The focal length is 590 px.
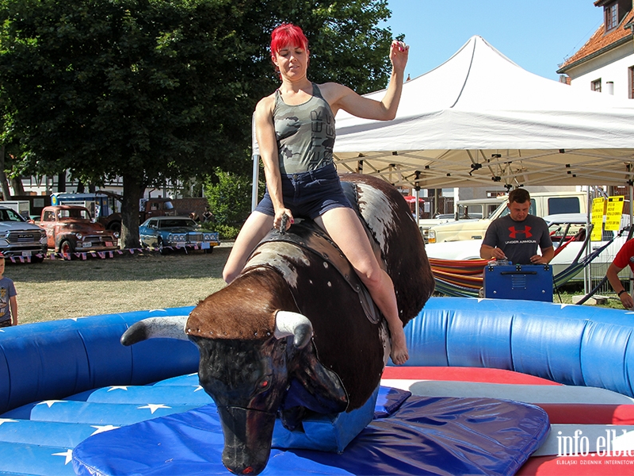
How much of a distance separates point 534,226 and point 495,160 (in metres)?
1.30

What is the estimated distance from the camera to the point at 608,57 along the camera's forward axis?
25469 mm

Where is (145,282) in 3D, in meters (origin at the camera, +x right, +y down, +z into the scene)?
(-4.21, 1.10, 14.48)

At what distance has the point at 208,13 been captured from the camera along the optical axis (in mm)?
19054

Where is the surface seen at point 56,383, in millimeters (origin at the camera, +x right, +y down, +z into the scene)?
(-2319, 1296, 5266)

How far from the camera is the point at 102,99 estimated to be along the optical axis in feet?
59.0

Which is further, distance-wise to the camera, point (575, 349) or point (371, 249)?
point (575, 349)

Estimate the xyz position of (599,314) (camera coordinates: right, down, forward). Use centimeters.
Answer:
(261, 71, 538)

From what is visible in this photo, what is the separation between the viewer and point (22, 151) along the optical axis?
21364mm

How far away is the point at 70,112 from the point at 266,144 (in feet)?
57.1

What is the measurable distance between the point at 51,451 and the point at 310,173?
225cm

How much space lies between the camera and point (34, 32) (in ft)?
61.3

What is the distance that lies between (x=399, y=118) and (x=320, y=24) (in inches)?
580

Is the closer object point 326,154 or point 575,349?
point 326,154

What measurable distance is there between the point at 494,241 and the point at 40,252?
52.3 ft

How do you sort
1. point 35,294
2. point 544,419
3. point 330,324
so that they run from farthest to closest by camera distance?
point 35,294
point 544,419
point 330,324

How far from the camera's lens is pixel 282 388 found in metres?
2.51

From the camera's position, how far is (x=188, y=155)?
62.8ft

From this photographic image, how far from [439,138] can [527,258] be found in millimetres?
1912

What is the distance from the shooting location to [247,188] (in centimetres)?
3189

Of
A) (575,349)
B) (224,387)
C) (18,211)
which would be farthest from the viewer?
(18,211)

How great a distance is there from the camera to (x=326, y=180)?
326 cm

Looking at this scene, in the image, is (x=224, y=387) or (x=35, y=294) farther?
(x=35, y=294)
